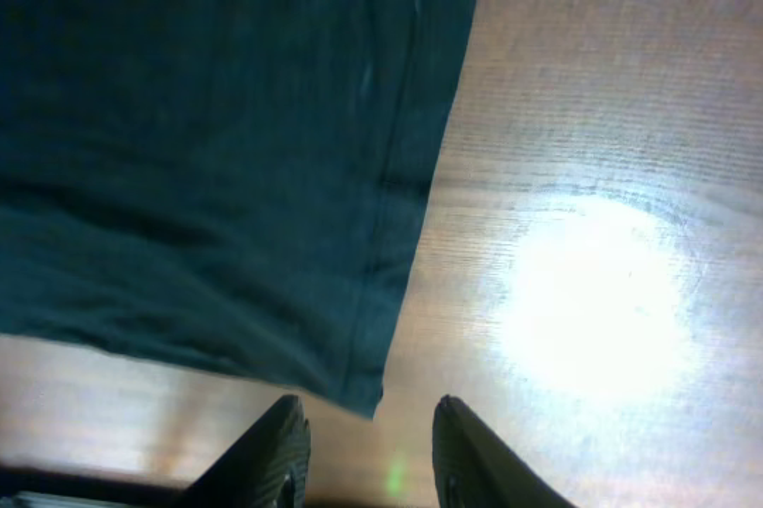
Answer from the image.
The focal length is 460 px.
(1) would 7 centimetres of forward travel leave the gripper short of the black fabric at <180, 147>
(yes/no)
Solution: Yes.
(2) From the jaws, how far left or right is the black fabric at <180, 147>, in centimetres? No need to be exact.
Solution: About 9 centimetres left, I think.
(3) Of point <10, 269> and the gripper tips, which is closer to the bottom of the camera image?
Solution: The gripper tips are closer to the bottom edge than point <10, 269>.
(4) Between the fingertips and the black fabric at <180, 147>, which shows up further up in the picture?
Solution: In the picture, the black fabric at <180, 147> appears further up.
